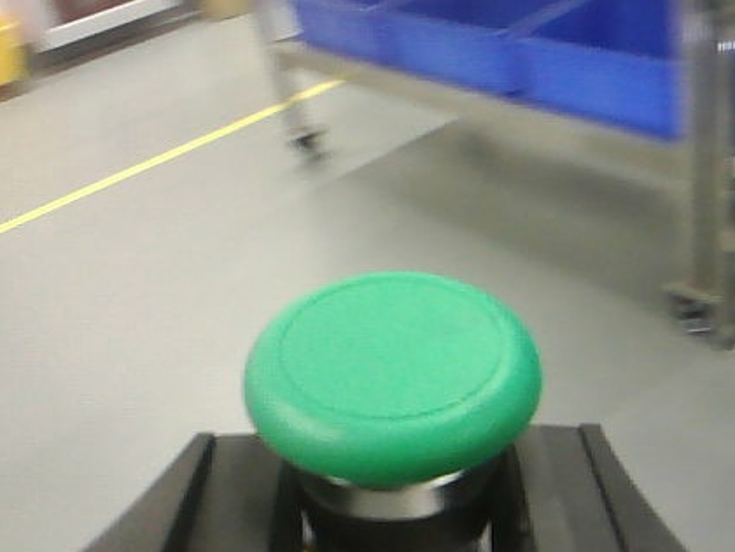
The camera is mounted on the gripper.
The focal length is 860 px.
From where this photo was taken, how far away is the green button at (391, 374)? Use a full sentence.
The distance between the camera and the green button at (391, 374) comes out to 0.11 meters.
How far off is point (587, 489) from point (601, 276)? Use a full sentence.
The estimated distance from point (587, 489) to point (601, 276) is 1.87 meters.
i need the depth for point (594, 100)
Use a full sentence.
From where the picture was taken, point (594, 100) is about 1.66 meters away.
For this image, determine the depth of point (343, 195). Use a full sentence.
Looking through the camera, point (343, 195) is about 2.48 meters away.
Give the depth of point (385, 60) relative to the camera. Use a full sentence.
From where the picture was taken, point (385, 60) is about 2.15 meters away.
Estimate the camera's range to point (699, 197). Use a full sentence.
The z-distance from the camera to point (699, 197) is 1.50 meters.
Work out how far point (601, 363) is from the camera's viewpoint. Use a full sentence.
From where the picture was taken, point (601, 363) is about 1.67 meters away.
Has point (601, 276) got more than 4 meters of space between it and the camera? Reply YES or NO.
NO
